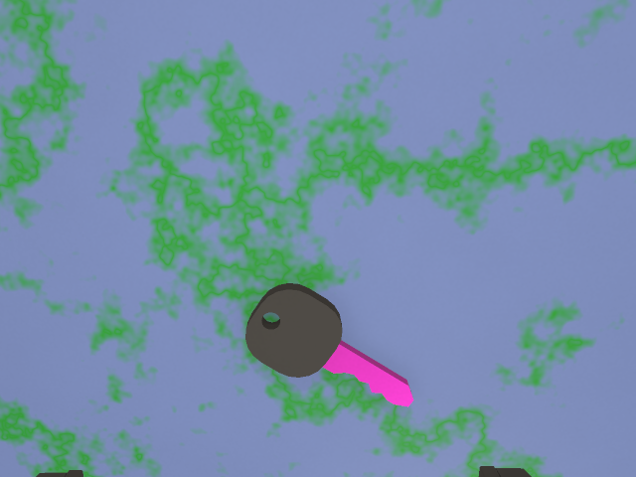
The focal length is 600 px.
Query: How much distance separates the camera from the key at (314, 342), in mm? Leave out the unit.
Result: 129
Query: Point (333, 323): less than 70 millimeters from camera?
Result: No
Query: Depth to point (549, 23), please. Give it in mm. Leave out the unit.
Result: 114
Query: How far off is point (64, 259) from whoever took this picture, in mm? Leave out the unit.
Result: 127
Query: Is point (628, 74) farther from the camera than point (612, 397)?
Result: No
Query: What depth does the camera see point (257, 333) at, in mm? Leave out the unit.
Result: 129
